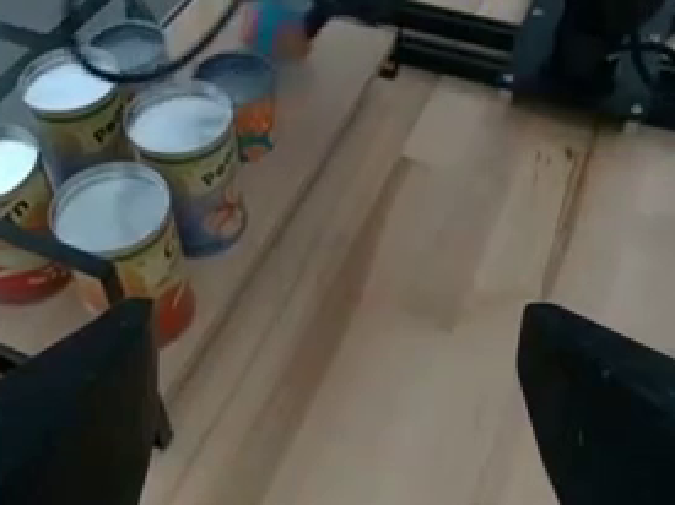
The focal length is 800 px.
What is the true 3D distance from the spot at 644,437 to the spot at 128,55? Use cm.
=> 56.5
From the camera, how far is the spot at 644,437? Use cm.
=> 8.2
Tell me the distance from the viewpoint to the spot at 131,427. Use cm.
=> 9.0
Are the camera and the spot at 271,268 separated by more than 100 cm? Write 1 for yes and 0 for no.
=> 0
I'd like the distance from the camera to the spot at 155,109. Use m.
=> 0.484
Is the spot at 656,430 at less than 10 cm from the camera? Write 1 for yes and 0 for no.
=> 1
